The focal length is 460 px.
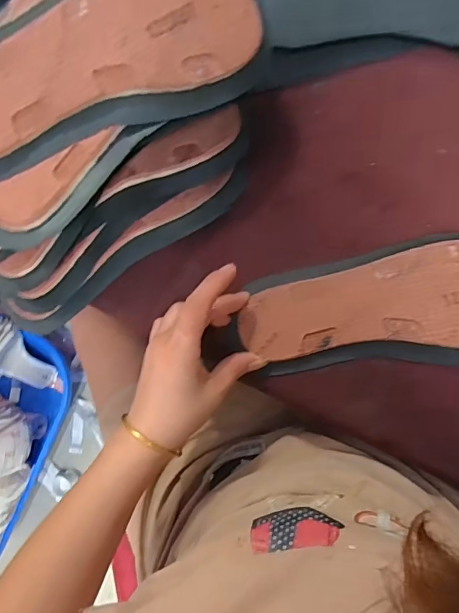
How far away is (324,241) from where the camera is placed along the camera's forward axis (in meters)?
0.42

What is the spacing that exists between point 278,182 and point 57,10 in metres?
0.20

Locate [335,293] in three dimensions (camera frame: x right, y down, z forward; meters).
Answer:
(0.085, -0.009, 0.379)

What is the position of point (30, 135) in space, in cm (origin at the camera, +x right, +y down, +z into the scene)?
(-13.9, -11.8, 33.3)

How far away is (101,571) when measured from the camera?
335 millimetres

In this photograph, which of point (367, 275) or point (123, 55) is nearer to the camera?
point (123, 55)

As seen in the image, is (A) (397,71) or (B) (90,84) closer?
(B) (90,84)

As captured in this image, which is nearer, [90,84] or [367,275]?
[90,84]

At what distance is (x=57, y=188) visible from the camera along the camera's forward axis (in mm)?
332

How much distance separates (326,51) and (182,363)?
275 mm

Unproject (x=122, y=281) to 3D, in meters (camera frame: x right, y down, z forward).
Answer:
(-0.096, -0.021, 0.420)

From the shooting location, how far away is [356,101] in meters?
0.40

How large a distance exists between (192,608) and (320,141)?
1.155 feet

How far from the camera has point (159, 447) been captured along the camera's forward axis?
34.3cm

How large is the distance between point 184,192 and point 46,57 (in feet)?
0.43

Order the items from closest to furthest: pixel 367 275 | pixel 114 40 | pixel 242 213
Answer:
1. pixel 114 40
2. pixel 367 275
3. pixel 242 213

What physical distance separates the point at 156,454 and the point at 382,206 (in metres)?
0.28

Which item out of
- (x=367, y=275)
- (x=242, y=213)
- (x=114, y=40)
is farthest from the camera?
(x=242, y=213)

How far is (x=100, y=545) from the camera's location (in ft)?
1.05

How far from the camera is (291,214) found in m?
0.41

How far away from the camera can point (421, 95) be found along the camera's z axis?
0.39 m

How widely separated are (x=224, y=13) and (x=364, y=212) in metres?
0.18

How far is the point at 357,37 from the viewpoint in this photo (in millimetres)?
392
